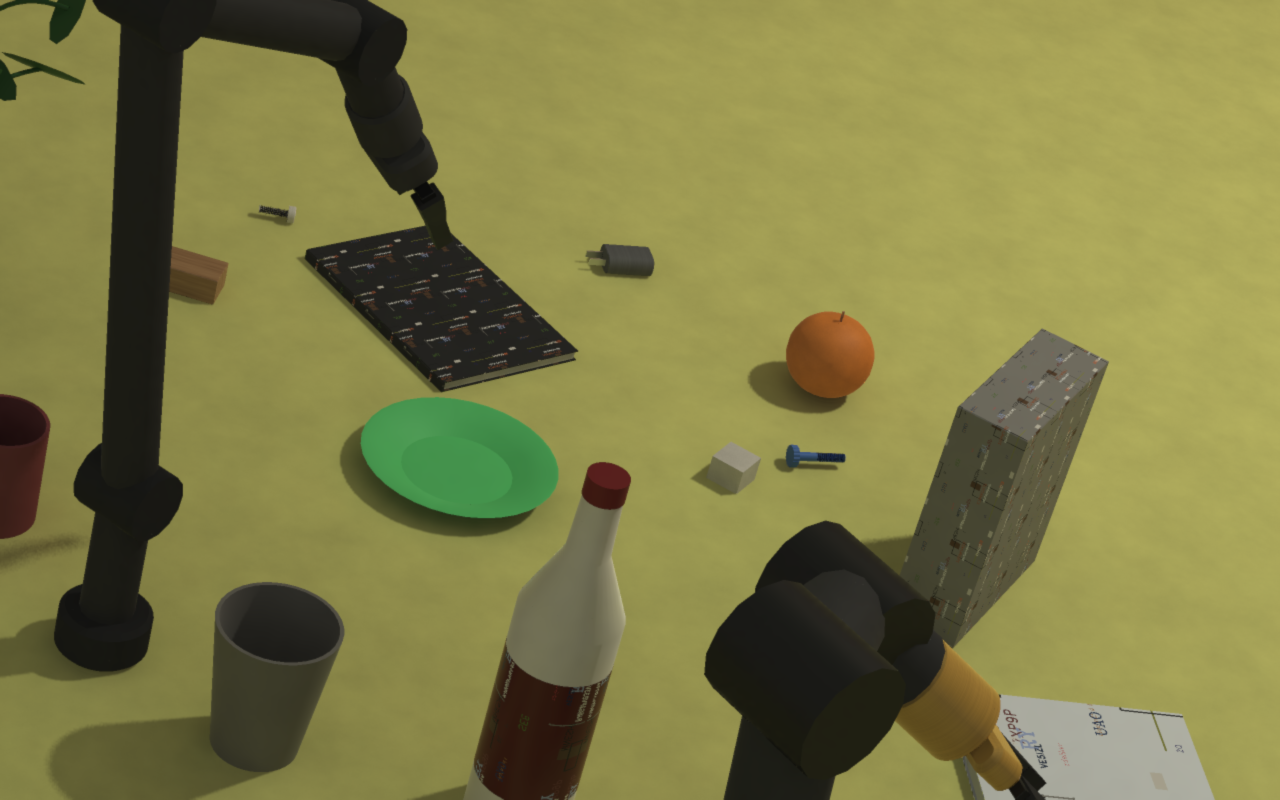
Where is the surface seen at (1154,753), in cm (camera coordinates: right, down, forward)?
(39.8, 27.4, 255.1)

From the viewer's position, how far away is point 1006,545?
2.627 m

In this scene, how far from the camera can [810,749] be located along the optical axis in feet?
6.385

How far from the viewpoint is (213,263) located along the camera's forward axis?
110.17 inches

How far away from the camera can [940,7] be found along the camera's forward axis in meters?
3.603

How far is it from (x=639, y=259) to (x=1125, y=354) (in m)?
0.472

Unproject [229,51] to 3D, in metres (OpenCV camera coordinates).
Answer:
(-0.393, -0.334, 3.157)

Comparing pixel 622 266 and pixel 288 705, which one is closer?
pixel 288 705

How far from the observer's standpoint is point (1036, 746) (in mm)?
2523

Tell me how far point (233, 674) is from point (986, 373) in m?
0.962

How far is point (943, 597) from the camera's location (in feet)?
8.579

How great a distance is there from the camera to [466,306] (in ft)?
9.388

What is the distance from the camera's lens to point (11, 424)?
8.146 ft

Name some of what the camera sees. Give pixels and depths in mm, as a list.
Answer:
- block (196,275): 2778 mm
- bottle (556,658): 2220 mm

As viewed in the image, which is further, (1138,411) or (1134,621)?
(1138,411)

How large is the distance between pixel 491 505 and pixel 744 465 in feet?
0.763

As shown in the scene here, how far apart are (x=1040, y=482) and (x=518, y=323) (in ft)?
1.641

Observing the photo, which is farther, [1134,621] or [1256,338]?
[1256,338]
